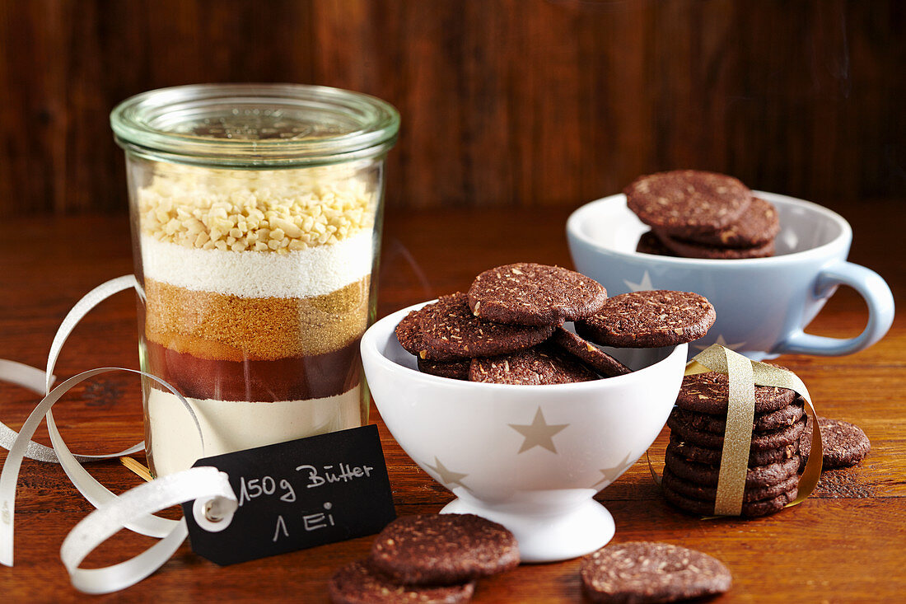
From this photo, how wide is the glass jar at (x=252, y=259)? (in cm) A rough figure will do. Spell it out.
nine centimetres
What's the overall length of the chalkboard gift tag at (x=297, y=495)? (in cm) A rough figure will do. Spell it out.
eight centimetres
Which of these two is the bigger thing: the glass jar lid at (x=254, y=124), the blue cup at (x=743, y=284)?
the blue cup
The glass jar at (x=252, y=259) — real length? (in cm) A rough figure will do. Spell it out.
fourteen centimetres
